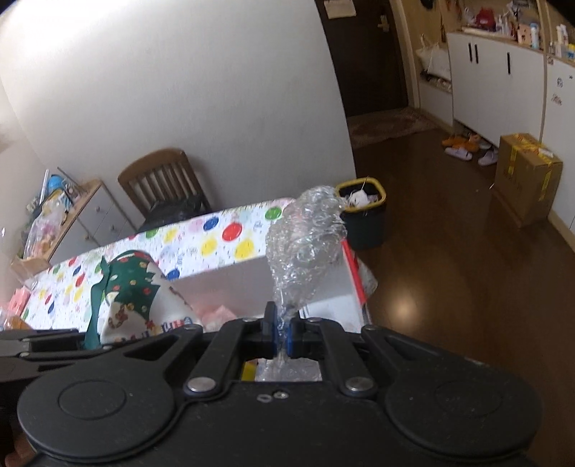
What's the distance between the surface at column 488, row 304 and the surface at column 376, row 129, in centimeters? Around 193.7 centimeters
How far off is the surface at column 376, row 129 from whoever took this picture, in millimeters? Around 2276 millimeters
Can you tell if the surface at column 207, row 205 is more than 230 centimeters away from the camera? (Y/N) N
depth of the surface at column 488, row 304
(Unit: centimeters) Around 90.4 centimeters
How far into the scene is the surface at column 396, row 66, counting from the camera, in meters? Around 2.148 meters
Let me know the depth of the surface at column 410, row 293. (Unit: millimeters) Around 1097 millimeters
